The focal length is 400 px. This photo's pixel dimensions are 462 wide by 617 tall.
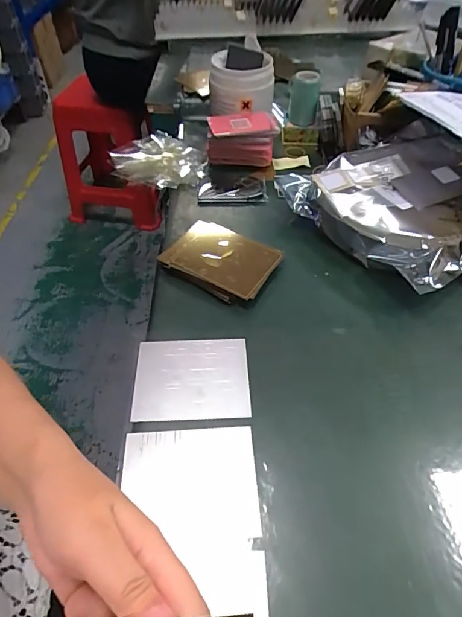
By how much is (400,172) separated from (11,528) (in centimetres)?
55.2

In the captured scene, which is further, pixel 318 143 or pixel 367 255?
pixel 318 143

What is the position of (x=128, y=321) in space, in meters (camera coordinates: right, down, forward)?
(-0.348, 0.044, 1.348)

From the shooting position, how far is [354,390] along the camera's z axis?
349mm

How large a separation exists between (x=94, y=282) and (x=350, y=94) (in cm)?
112.1

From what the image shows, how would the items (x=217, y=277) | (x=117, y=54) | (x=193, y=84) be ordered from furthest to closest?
(x=117, y=54) > (x=193, y=84) > (x=217, y=277)

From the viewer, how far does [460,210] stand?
445mm

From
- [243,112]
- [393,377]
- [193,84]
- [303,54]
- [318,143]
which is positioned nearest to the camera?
[393,377]

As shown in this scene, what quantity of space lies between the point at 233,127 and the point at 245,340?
329mm

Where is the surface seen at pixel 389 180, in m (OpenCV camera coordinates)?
(0.189, -0.152, 0.474)

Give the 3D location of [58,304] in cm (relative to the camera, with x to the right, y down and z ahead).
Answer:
(-60.3, -1.4, 139.4)

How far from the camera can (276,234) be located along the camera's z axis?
485 millimetres

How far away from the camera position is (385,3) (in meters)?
0.833

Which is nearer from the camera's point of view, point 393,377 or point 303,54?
point 393,377

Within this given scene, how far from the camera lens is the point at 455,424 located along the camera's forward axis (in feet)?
1.074

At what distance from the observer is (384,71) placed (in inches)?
22.51

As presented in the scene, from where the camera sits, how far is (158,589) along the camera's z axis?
193 mm

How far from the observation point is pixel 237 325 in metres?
0.387

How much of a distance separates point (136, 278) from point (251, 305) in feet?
3.752

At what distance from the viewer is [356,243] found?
0.442 meters

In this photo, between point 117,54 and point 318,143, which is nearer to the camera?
point 318,143

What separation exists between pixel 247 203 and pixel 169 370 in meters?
0.262

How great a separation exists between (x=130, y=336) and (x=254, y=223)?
90.2cm
